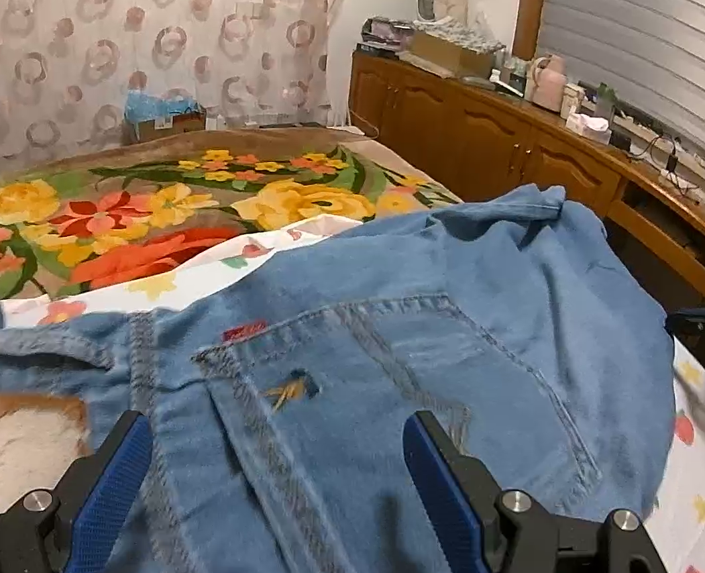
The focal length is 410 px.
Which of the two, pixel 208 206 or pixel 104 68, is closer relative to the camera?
pixel 208 206

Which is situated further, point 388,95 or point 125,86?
point 388,95

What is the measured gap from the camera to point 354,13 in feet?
6.045

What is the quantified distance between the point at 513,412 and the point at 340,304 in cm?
9.9

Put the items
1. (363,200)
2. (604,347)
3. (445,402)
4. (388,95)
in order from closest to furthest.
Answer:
(445,402) < (604,347) < (363,200) < (388,95)

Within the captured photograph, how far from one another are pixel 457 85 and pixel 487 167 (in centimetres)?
36.5

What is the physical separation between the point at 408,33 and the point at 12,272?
1.883 m

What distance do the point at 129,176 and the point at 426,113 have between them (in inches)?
51.26

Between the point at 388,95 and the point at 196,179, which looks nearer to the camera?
the point at 196,179

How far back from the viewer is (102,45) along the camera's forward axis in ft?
4.303

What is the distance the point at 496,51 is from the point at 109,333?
2.015 m

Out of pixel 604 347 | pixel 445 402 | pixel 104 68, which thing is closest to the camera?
pixel 445 402

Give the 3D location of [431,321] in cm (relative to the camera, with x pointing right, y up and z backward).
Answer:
(4.1, -1.8, -21.3)

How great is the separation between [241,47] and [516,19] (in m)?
1.311

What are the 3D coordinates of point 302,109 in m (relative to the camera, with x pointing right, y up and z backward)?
(-0.228, 0.914, -1.992)

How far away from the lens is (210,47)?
1.594m

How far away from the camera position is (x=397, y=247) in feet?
0.888

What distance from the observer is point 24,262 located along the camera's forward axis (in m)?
0.606

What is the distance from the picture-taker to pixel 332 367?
0.571 feet

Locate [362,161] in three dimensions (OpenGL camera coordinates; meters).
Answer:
(0.039, 0.385, -1.248)

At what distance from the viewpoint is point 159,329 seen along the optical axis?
17.1cm

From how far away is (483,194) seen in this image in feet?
5.288

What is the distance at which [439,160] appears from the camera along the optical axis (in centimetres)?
175.4
